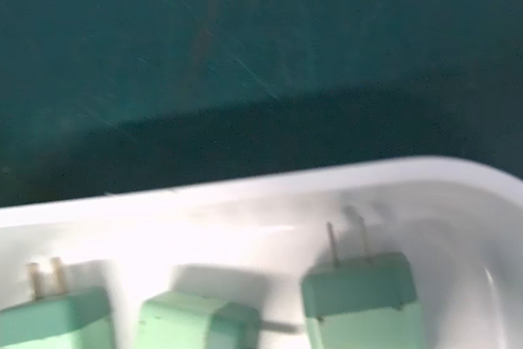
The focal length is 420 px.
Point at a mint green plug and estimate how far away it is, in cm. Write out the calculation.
Position in the image: (361, 296)
Opposite edges: (311, 343), (422, 324)
Size in the image = √((422 - 311)² + (343 - 324)²) = 113 px
Actual size ≈ 4.0 cm
Distance from the camera = focal length · actual size / size in the image = 420 · 4.0 / 113 = 14.9 cm
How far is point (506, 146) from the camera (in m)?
0.172
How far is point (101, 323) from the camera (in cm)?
19.4
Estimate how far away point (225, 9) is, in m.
0.200
